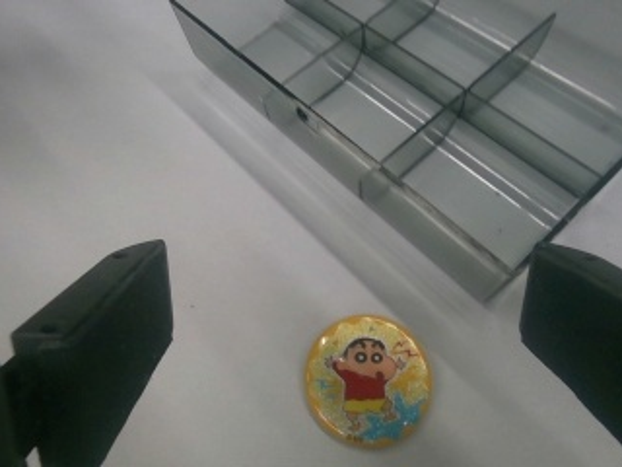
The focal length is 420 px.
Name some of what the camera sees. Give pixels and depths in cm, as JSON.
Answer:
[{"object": "round yellow cartoon badge", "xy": [366, 378], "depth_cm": 14.5}]

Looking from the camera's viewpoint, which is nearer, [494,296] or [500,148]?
[494,296]

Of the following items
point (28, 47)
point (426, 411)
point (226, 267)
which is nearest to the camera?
point (426, 411)

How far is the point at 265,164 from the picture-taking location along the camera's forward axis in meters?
0.198

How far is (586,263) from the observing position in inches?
3.18

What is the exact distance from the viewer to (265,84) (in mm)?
164

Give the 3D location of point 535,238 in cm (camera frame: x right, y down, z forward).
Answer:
(8.9, 0.2, 17.0)

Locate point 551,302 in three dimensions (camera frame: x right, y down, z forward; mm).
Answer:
(48, 14, 85)

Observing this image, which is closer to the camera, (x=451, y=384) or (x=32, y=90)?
(x=451, y=384)

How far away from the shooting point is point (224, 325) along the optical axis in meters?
0.167

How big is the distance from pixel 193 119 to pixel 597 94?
19.3 centimetres

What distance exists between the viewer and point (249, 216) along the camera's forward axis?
0.186 metres

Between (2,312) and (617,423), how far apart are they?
0.212 meters

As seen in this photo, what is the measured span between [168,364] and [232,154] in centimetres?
9.9

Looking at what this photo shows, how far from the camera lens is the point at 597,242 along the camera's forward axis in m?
0.168

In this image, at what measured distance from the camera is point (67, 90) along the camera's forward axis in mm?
231

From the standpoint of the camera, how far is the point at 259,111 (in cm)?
20.8

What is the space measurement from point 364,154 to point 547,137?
0.100 m
